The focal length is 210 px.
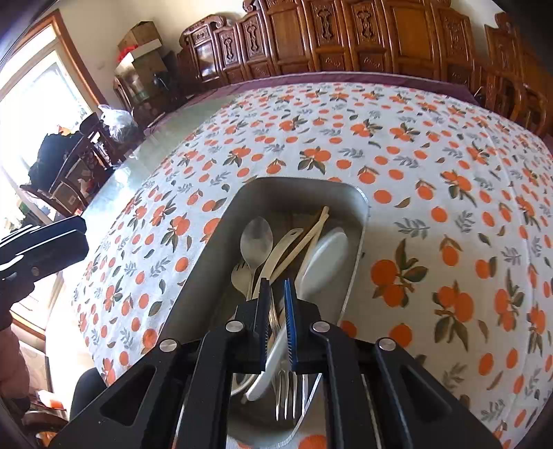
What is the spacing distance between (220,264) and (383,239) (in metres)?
0.158

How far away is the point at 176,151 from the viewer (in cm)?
46.3

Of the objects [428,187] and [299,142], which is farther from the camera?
[299,142]

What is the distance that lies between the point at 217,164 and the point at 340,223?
9.78 inches

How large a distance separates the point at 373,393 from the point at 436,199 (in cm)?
22.7

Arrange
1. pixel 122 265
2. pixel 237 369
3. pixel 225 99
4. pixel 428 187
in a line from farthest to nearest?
pixel 225 99
pixel 122 265
pixel 428 187
pixel 237 369

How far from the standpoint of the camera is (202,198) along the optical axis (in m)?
0.308

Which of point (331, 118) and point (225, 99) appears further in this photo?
point (225, 99)

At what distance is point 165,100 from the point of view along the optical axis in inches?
52.14

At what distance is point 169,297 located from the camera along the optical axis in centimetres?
22.1

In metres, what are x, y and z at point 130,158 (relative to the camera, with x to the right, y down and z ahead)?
(-0.534, -0.274, 0.616)

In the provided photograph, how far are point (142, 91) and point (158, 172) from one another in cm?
156.1

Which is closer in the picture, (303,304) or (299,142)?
(303,304)

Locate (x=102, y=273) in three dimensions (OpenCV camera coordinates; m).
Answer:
(-0.318, 0.075, 0.291)

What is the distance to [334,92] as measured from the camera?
41.8 centimetres

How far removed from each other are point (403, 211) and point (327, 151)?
0.469 feet

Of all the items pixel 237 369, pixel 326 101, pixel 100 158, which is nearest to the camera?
pixel 237 369

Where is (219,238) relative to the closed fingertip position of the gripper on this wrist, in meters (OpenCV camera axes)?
(-0.051, -0.032, 0.058)

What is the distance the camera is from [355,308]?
0.531ft

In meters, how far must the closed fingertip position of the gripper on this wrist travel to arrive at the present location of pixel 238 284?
0.065

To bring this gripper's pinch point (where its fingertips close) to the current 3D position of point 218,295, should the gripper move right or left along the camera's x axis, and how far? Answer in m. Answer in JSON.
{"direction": "left", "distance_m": 0.056}

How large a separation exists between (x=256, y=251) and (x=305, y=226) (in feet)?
0.199

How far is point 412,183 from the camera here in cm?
21.4

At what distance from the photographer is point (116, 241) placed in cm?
33.0

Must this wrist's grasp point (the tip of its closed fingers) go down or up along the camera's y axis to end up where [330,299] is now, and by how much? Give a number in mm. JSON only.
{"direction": "down", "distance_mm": 21}

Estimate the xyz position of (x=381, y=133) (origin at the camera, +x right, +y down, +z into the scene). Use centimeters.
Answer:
(16.8, -15.8, 28.1)

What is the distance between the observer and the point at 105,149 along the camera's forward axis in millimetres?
1080
